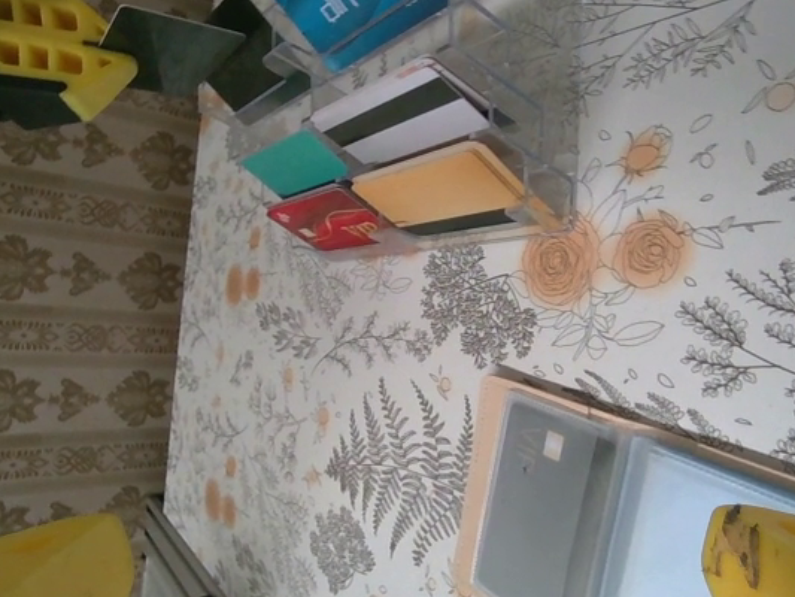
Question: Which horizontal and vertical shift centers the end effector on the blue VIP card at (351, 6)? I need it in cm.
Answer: left: 2.4, up: 8.6

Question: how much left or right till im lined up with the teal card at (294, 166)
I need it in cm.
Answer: left: 6.4

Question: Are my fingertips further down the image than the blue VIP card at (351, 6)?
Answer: Yes.

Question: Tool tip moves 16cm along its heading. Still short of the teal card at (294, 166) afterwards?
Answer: Yes.

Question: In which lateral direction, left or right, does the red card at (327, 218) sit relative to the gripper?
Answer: left

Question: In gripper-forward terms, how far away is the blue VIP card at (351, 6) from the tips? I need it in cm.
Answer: 20.1

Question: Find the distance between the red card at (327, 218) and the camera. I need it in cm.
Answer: 33.4

